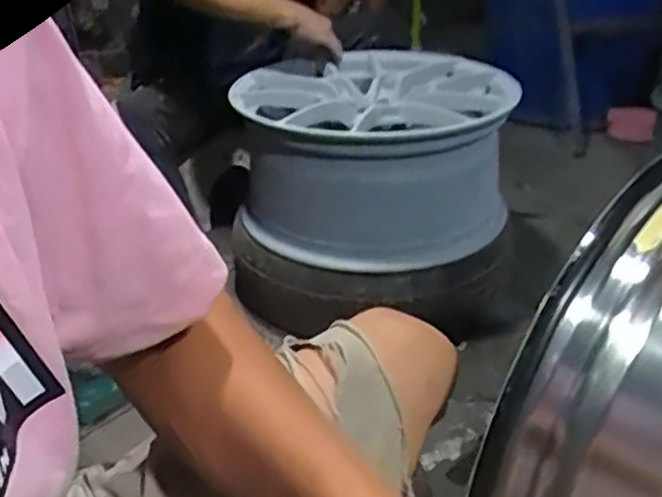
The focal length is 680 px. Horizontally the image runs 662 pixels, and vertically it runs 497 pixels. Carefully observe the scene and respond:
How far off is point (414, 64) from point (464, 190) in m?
0.32

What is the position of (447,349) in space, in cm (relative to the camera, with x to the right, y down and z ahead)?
(9.2, 7.9, 53.2)

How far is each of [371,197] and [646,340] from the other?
2.422ft

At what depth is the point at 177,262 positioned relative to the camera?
338 millimetres

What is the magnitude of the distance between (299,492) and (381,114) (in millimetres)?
952

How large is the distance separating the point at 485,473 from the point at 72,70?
377mm

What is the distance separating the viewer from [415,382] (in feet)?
1.67

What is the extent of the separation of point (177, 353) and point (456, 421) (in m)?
0.76

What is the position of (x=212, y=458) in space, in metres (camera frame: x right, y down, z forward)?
(-0.062, 0.110, 0.355)

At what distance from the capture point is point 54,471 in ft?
0.99

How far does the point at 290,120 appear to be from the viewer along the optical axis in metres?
1.13

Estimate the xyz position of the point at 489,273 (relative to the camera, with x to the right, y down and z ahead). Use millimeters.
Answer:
(287, 46, 1231)

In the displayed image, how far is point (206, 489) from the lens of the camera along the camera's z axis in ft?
1.45

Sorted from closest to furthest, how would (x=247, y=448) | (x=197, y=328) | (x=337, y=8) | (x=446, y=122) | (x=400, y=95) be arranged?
(x=247, y=448), (x=197, y=328), (x=446, y=122), (x=400, y=95), (x=337, y=8)

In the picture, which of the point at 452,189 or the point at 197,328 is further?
the point at 452,189

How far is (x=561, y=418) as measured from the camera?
0.49m

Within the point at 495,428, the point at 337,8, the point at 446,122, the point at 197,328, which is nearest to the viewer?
the point at 197,328

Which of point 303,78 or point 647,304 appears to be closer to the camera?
point 647,304

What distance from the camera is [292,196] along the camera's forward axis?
1.23 m

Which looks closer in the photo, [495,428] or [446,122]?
[495,428]

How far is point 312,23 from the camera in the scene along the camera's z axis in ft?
4.91

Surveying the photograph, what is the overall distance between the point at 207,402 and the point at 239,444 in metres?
0.04

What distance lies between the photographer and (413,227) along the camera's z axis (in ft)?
4.11
